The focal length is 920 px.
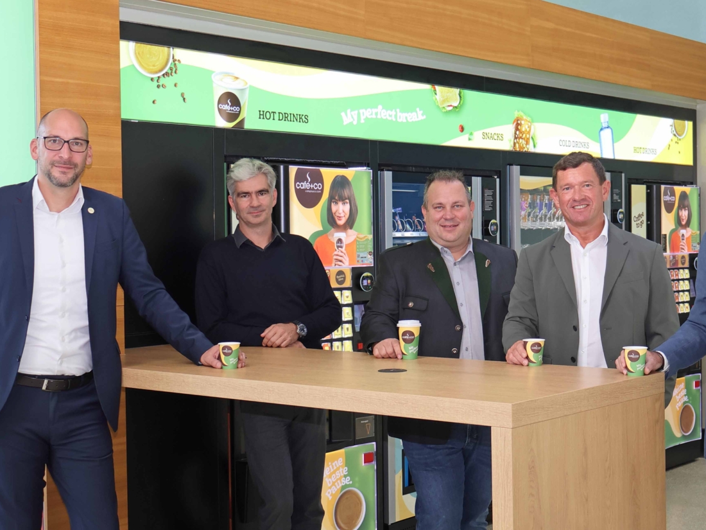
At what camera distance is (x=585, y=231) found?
11.2 feet

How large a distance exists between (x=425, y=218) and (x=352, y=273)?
4.20 feet

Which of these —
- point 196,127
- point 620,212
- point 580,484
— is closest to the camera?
point 580,484

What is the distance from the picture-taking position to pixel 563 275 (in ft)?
11.2

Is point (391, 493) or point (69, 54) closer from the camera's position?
point (69, 54)

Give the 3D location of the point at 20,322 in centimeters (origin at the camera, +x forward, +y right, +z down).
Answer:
(301, -108, 19)

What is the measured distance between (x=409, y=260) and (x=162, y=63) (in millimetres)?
1427

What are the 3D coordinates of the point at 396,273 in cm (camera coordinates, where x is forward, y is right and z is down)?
(359, 17, 4)

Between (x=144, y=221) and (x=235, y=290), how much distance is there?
0.57 m

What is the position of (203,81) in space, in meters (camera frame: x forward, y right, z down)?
(4.18, -0.68, -0.83)

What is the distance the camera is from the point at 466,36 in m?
5.09

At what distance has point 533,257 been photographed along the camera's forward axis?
3.47 meters

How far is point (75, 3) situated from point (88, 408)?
5.17 ft

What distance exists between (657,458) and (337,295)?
2298mm

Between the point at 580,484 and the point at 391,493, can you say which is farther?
the point at 391,493

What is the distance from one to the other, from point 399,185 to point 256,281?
1384 mm

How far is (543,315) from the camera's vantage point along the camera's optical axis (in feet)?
11.3

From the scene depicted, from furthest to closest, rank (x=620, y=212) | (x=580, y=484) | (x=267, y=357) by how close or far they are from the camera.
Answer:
(x=620, y=212), (x=267, y=357), (x=580, y=484)

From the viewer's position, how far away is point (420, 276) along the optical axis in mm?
3550

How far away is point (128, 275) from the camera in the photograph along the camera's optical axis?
3316mm

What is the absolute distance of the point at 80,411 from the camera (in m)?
3.12

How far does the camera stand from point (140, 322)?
4.01 m

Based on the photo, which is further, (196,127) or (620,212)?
(620,212)
